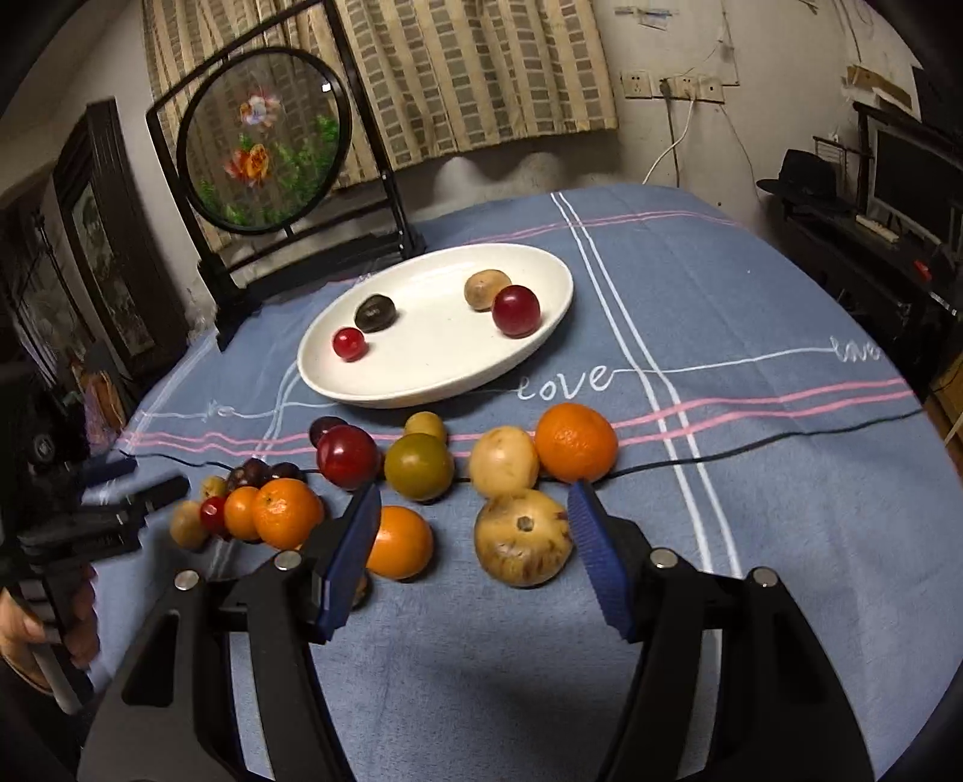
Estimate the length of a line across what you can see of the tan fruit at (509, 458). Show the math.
Actual size ≈ 3.5 cm
Endpoints: (468, 468), (536, 452)
Size in pixels = √((536 - 468)² + (468 - 452)²) = 70 px
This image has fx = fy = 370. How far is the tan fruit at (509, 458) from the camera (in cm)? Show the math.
Depth = focal length × actual size / size in pixels = 370 × 3.5 / 70 = 18.5 cm
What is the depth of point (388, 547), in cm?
15.8
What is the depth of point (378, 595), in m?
0.167
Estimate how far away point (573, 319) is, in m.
0.293
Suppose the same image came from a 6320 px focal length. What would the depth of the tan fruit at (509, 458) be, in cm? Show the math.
Depth = focal length × actual size / size in pixels = 6320 × 3.5 / 70 = 316.0 cm
